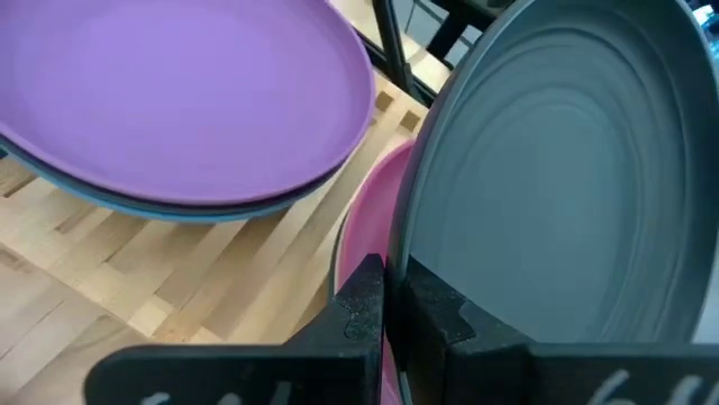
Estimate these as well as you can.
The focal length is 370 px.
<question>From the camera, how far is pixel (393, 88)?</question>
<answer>Somewhere near 0.320 m.</answer>
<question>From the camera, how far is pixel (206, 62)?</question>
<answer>Somewhere near 0.207 m.</answer>
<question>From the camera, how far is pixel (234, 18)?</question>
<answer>Somewhere near 0.225 m.</answer>
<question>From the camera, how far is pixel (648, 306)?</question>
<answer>Somewhere near 0.173 m.</answer>
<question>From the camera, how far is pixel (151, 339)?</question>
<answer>Somewhere near 0.166 m.</answer>
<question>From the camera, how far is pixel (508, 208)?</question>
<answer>Somewhere near 0.136 m.</answer>
